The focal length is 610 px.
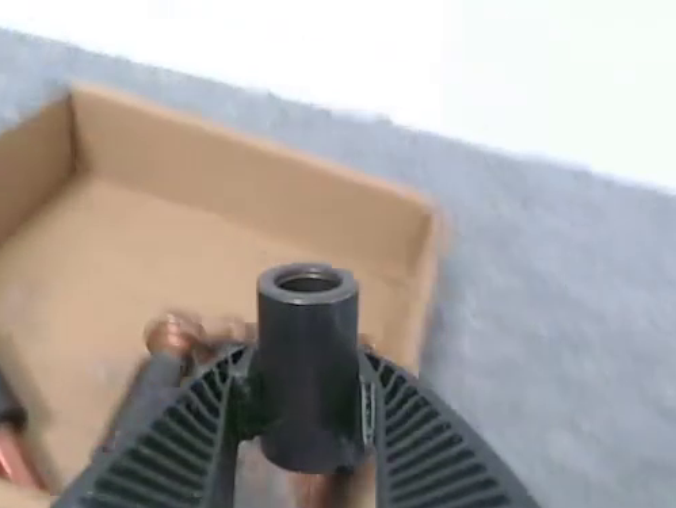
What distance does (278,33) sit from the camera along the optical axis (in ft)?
1.146

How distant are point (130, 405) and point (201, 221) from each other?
0.338 ft

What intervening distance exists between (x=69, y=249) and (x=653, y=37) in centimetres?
30.7

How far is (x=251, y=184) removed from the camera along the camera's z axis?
0.811ft

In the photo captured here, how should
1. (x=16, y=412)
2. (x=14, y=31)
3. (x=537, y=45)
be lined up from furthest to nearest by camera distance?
(x=14, y=31) → (x=537, y=45) → (x=16, y=412)

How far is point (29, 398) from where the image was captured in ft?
0.602

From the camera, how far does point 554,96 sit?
351 millimetres

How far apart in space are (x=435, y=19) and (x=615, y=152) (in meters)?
0.138

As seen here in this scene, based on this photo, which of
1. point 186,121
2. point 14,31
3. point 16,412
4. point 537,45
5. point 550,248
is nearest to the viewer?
point 16,412

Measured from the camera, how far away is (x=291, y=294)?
0.107m

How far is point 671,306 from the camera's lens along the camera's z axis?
289 mm

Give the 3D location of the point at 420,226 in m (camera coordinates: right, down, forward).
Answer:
(0.033, -0.011, 0.240)

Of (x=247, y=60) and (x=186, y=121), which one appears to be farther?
(x=247, y=60)

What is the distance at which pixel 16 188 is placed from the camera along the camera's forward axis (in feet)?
0.750

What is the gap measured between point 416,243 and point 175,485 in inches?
6.84

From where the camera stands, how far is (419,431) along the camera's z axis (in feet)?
0.315

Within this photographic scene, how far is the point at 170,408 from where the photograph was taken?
0.322 ft

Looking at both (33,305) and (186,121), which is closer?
(33,305)

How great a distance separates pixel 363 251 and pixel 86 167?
123 mm

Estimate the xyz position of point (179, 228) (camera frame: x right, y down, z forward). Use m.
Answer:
(-0.066, -0.011, 0.253)

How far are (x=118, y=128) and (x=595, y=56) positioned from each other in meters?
0.253

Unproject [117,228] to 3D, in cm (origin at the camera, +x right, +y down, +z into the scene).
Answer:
(-8.8, -1.0, 24.5)
